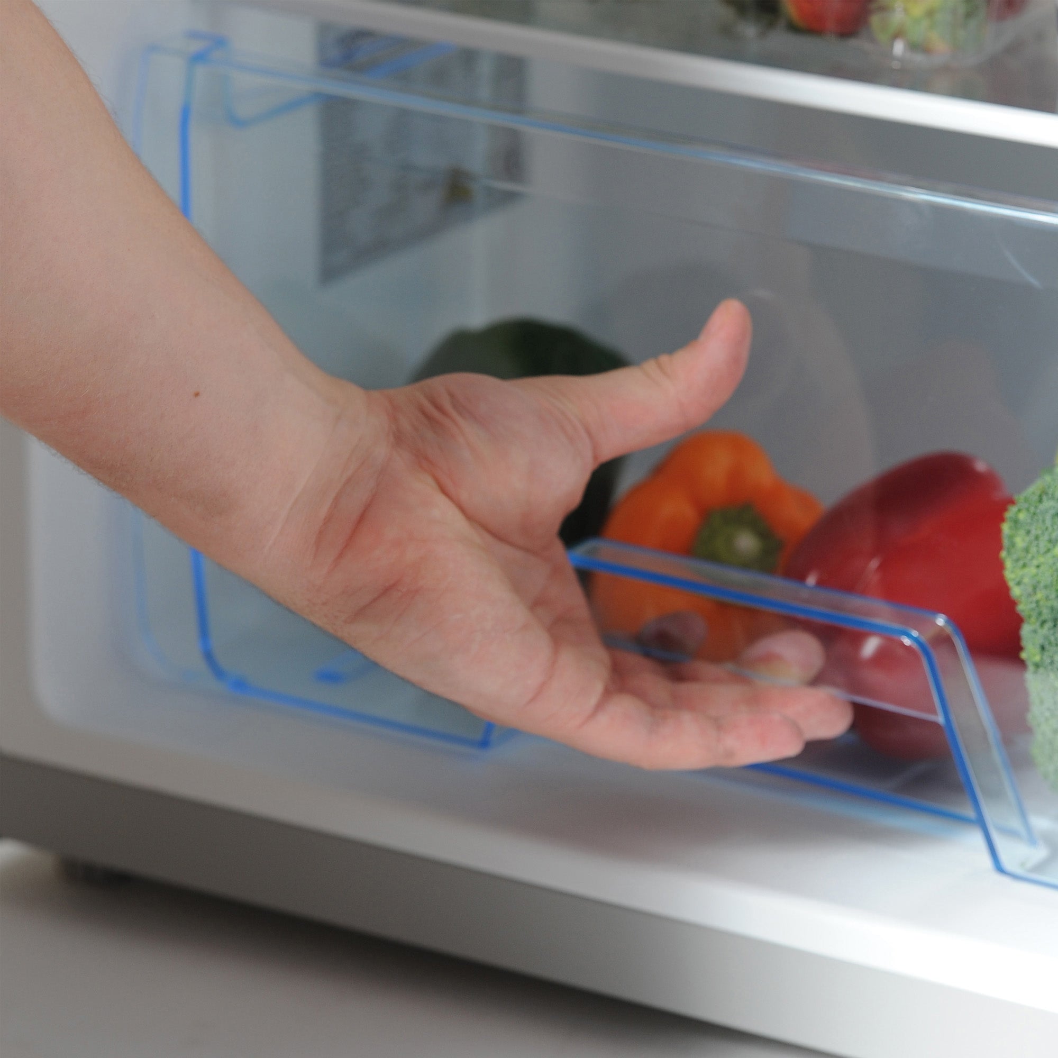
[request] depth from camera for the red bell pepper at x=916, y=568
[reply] Roughly 684 mm.
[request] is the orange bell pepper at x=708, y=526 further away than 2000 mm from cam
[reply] no
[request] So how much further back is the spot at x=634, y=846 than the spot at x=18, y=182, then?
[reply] Roughly 105 mm.
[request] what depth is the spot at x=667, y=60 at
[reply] 666 mm or so.
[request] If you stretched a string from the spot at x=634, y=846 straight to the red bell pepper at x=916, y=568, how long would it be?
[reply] Straight line: 118 mm.
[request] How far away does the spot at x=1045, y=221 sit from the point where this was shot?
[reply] The depth is 644 mm.
